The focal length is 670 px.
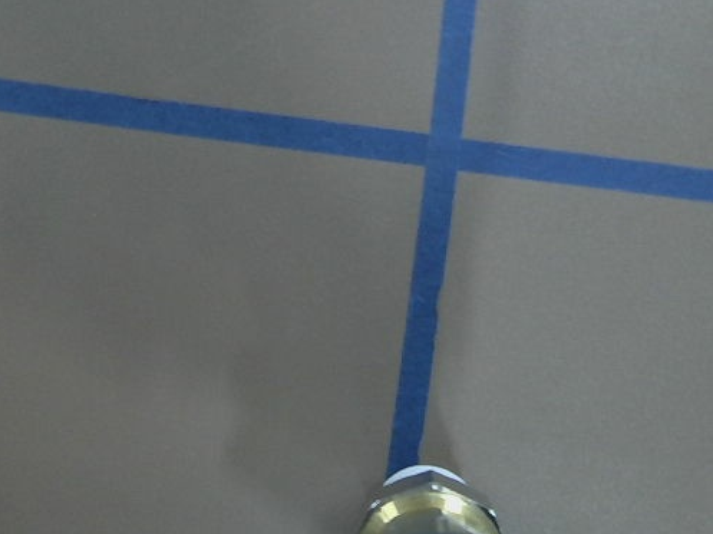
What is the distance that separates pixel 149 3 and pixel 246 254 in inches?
3.26

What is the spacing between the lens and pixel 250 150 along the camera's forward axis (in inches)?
8.22

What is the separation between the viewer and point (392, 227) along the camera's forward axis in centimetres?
20.8

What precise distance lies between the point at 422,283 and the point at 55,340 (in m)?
0.12

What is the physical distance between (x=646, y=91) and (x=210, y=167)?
0.451 ft

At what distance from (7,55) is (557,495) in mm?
221

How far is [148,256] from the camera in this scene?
21.2 cm

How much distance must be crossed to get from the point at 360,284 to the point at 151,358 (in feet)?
0.23

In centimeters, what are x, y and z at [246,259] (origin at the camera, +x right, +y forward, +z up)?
(-3.5, 21.1, 0.2)

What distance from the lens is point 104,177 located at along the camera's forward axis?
0.21m

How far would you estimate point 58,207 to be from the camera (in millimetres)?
212

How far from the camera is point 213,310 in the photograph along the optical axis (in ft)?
0.70

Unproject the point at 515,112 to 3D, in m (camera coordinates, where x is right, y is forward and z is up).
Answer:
(0.049, 0.205, 0.048)

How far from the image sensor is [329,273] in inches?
8.26

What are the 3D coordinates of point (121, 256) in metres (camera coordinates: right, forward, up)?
(-0.074, 0.212, 0.003)

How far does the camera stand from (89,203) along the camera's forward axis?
0.695ft

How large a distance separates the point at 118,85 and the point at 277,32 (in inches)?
2.05

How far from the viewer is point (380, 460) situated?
0.21 m
